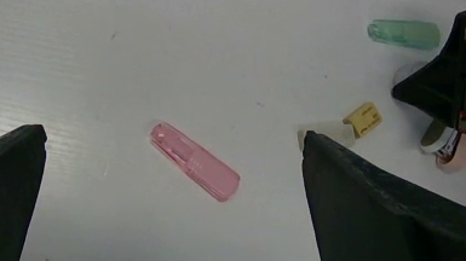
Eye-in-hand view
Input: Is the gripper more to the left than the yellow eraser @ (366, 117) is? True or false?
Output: True.
